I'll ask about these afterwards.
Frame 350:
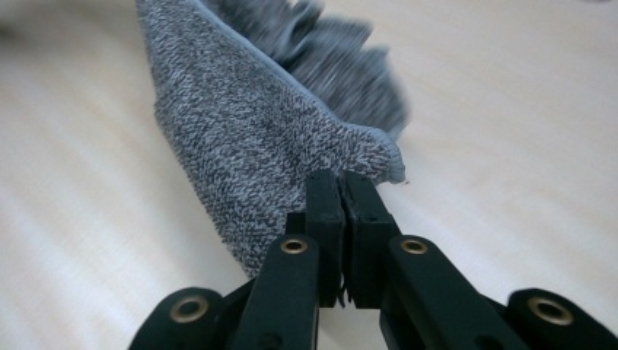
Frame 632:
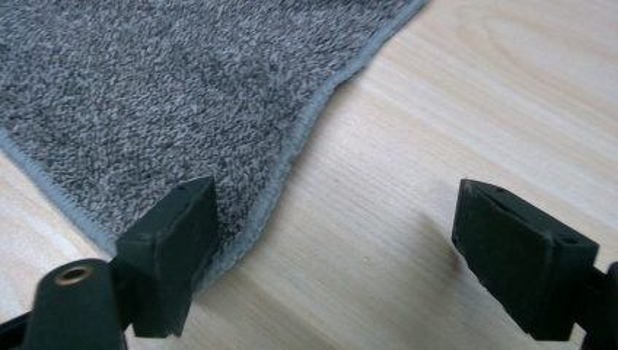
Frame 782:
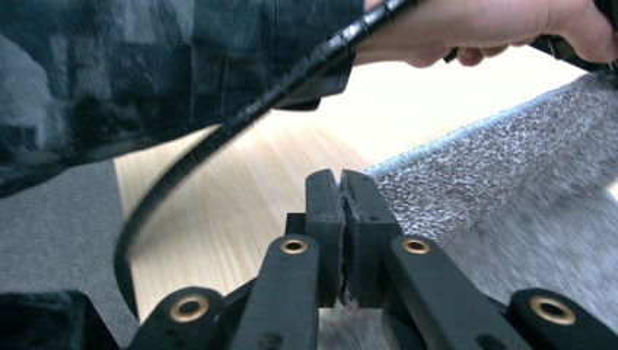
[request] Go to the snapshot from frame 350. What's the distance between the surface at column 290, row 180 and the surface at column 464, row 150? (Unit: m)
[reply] 0.13 m.
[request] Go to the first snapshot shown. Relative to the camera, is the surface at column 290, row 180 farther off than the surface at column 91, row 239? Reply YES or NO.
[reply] NO.
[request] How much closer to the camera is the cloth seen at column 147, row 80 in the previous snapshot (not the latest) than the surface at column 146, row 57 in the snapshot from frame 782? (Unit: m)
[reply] 0.02 m.
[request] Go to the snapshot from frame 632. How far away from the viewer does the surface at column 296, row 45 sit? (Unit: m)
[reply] 0.14 m.
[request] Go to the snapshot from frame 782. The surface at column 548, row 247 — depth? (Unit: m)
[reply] 0.24 m.
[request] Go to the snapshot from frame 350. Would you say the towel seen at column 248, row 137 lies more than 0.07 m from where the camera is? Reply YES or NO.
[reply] YES.
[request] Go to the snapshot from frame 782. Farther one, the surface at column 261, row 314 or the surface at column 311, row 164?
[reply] The surface at column 311, row 164.
